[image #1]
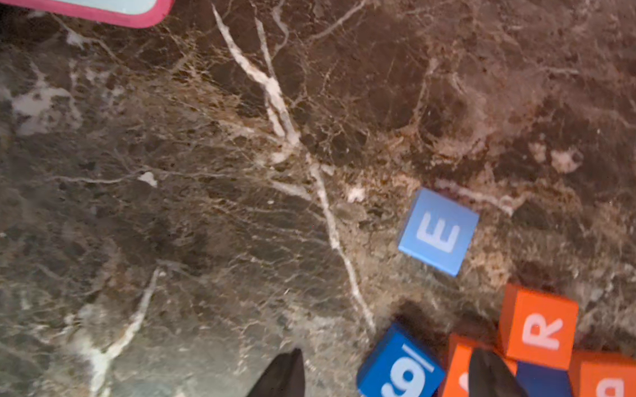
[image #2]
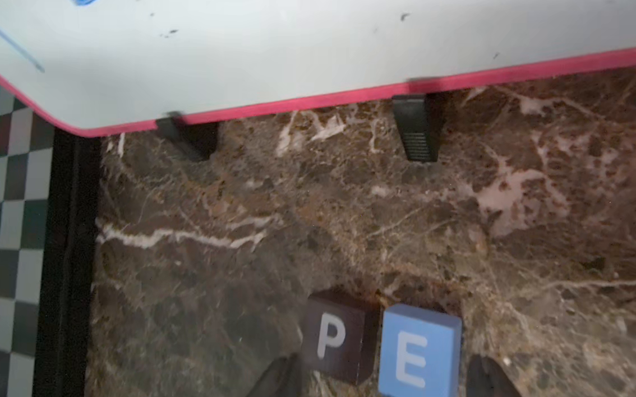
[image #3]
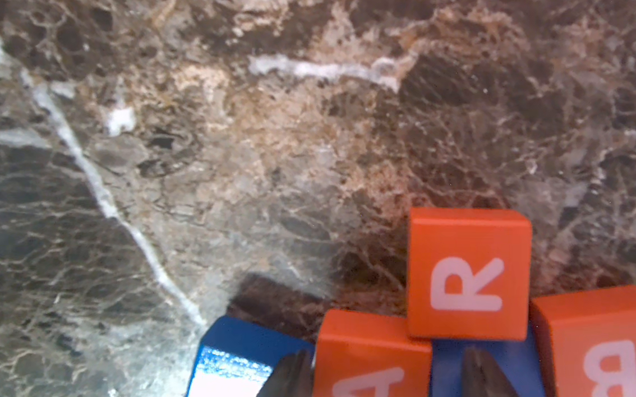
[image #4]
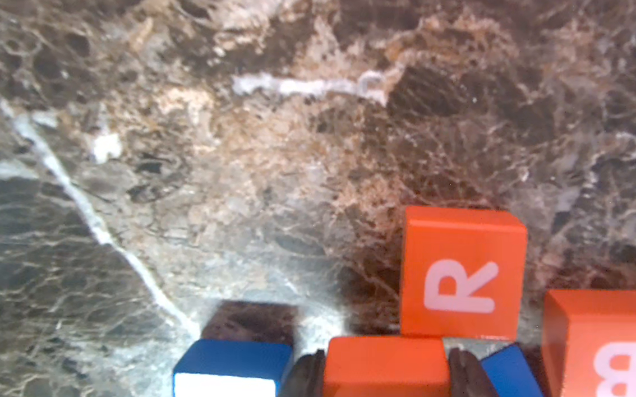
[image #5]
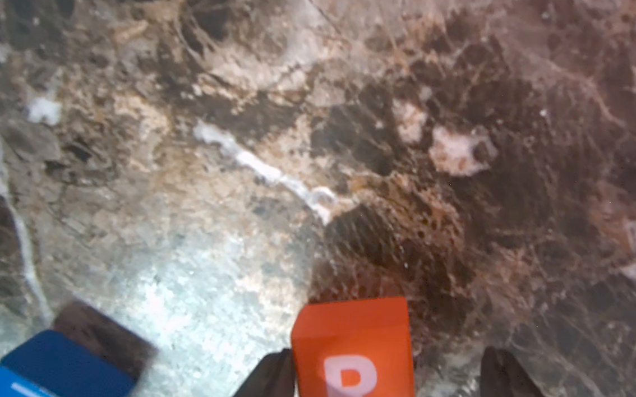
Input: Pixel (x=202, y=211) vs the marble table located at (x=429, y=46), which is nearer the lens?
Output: Pretty sure it's the marble table located at (x=429, y=46).
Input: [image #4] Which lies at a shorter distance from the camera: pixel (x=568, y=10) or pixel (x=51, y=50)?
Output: Pretty sure it's pixel (x=568, y=10).
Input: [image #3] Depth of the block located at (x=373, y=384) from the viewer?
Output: The block located at (x=373, y=384) sits about 0.099 m away.
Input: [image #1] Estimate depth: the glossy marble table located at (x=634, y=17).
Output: Close to 0.171 m.
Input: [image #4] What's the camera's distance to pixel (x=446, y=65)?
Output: Depth: 0.095 m.
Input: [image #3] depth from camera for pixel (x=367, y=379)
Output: Depth: 0.099 m.
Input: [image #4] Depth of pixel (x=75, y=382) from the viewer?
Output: Close to 0.139 m.
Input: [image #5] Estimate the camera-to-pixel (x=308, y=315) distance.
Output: Depth: 0.102 m.
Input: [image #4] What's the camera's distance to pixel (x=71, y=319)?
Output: Looks like 0.133 m.
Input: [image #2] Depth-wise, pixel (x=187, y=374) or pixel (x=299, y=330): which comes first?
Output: Pixel (x=299, y=330).
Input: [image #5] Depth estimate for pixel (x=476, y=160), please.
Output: The depth is 0.093 m.
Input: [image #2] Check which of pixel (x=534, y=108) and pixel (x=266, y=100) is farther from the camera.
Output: I think pixel (x=266, y=100).
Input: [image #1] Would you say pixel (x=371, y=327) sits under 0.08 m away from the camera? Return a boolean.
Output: False
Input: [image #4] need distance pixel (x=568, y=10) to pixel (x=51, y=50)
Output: I get 0.140 m.
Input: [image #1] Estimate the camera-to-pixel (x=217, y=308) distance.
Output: Pixel (x=217, y=308) sits about 0.198 m away.
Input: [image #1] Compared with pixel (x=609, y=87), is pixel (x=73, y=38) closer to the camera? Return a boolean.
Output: False
